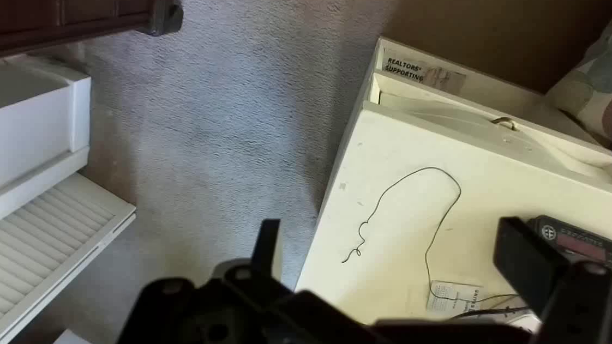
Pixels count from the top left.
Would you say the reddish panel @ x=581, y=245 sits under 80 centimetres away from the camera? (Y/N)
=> Y
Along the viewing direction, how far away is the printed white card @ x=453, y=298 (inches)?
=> 23.7
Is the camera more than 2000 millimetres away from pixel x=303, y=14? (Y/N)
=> N
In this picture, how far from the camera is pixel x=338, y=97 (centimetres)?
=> 117.2
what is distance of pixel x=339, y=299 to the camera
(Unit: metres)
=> 0.648
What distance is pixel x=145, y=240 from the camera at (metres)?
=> 1.583
